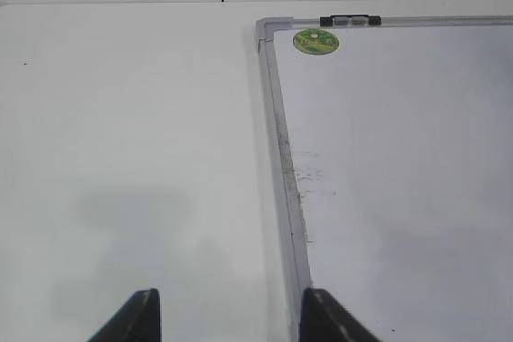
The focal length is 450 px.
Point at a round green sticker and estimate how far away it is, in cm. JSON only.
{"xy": [314, 41], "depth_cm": 54.0}
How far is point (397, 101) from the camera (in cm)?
47.2
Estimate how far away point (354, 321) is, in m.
0.098
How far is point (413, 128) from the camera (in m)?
0.446
